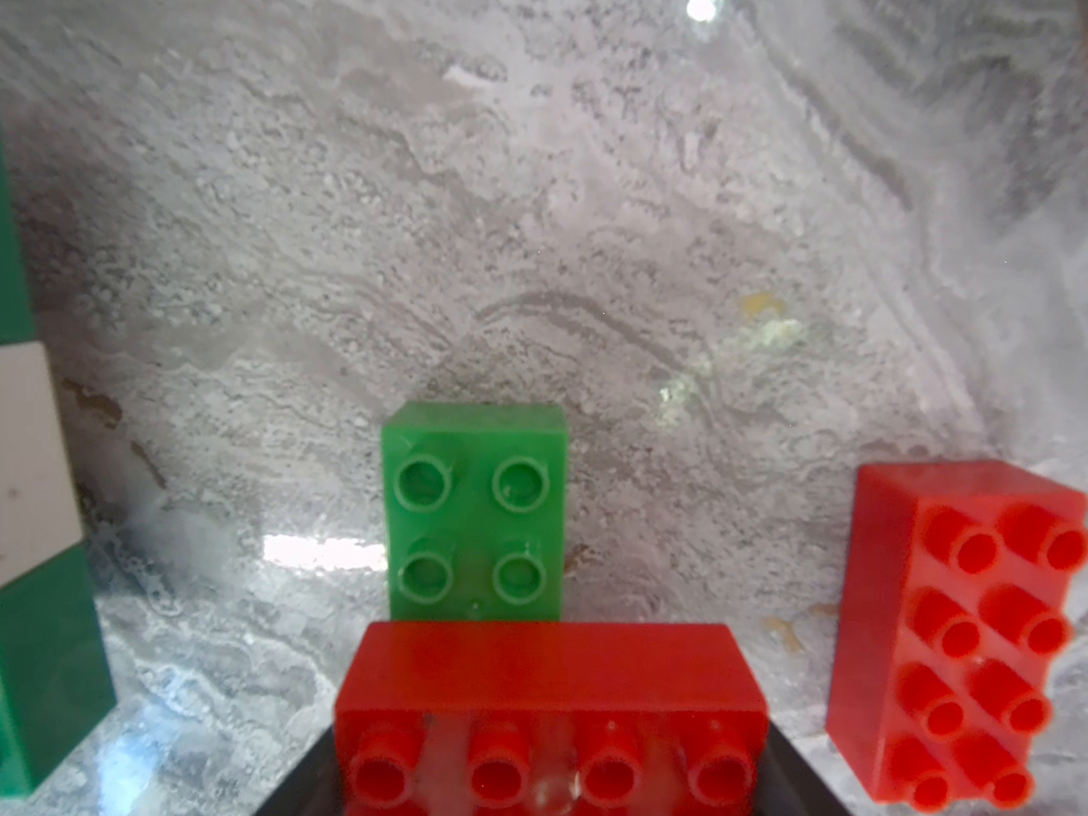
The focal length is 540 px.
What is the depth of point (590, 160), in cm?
9.8
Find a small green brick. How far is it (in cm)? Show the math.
Location: (476, 463)
Edges: (386, 510), (564, 511)
Size in the image = sqrt((564 - 386)^2 + (511 - 510)^2) = 178 px
True size: about 3.0 cm
Depth = focal length * true size / size in the image = 540 * 3.0 / 178 = 9.1 cm
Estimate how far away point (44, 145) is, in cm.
9.5
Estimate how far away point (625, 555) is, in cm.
11.8
